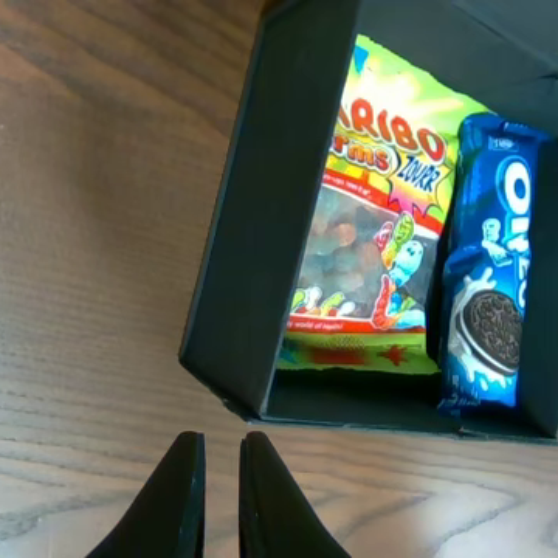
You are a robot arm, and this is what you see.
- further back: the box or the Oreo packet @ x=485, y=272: Oreo packet
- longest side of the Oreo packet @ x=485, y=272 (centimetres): 17
